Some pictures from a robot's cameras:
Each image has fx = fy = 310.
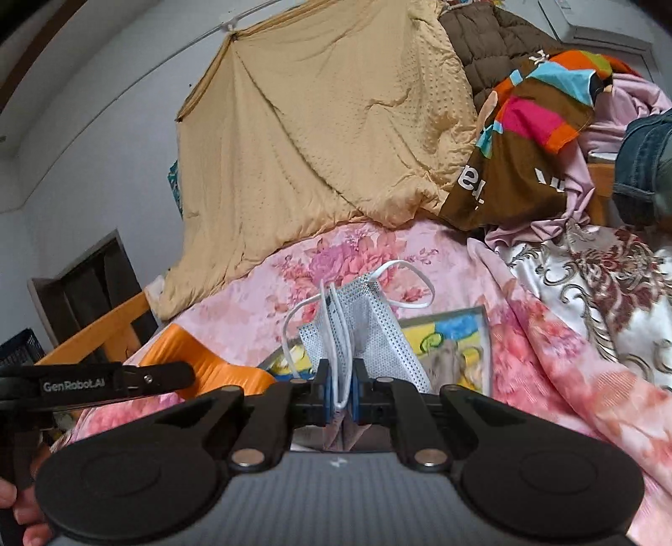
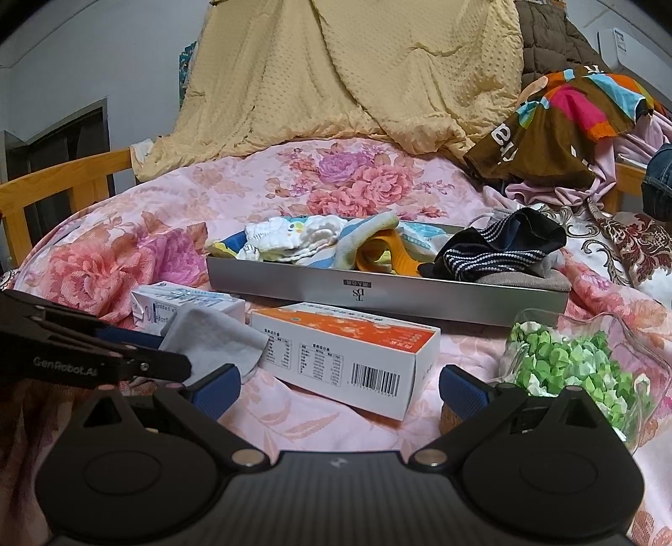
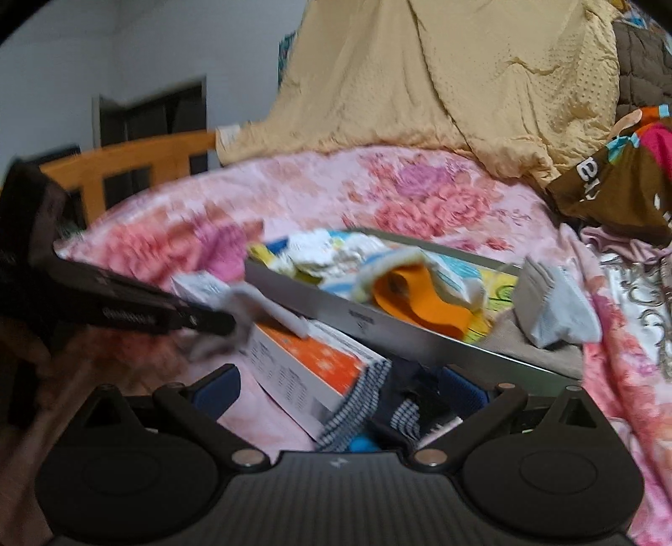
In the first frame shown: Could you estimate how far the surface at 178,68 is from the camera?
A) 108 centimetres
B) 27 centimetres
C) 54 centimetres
A)
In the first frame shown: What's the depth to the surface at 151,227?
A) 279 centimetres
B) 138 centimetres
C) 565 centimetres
B)
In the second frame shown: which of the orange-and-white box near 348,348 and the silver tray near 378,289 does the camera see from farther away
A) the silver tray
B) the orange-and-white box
A)
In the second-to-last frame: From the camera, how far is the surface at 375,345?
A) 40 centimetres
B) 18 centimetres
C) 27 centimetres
B)
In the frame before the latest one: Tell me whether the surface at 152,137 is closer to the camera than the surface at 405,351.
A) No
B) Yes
A)
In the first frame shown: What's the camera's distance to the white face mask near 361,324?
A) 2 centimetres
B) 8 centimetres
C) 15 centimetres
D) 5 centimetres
C)
